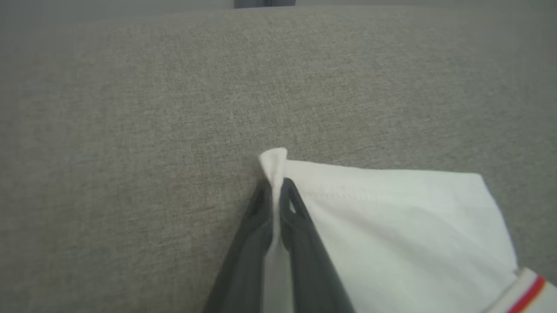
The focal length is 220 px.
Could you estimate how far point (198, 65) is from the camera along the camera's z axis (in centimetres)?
12.2

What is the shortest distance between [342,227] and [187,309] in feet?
0.218

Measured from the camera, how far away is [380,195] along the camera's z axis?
10.2 centimetres

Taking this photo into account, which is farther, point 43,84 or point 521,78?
point 521,78

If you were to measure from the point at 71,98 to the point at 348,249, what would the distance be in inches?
5.59

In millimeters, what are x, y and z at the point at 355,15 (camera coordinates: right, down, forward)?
(59, -108, 172)

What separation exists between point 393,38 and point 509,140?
10.2 cm

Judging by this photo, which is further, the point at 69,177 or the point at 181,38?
the point at 181,38

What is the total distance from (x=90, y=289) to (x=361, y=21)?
0.217 meters

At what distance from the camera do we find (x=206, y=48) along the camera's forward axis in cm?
12.9

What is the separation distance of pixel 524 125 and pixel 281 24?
7.05 inches

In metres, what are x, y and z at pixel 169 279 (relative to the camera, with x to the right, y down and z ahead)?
(-0.039, 0.044, 0.076)

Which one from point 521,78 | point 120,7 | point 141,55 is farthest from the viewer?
point 120,7

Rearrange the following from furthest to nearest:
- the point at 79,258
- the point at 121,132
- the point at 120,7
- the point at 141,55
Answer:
the point at 120,7
the point at 141,55
the point at 121,132
the point at 79,258

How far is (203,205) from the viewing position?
0.290 feet

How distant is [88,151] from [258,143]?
0.233 ft

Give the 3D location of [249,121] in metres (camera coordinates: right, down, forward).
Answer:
(-0.014, -0.017, 0.110)

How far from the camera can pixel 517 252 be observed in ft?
0.338

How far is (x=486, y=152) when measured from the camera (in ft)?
0.416

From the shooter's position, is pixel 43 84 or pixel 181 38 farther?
pixel 181 38

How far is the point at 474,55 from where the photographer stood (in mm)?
172

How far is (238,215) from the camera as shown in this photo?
89 millimetres

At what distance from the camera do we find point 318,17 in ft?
0.534
